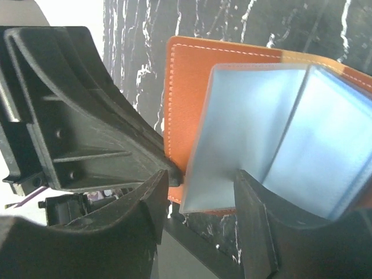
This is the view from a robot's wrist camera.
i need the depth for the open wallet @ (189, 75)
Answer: roughly 131 mm
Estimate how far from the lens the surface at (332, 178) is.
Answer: roughly 110 mm
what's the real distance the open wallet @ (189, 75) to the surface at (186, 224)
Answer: roughly 210 mm
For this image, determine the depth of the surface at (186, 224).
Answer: roughly 293 mm
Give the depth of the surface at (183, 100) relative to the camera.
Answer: roughly 137 mm
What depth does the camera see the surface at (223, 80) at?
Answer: roughly 119 mm
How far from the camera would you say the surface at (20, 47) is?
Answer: roughly 137 mm
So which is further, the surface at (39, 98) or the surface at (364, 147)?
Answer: the surface at (39, 98)
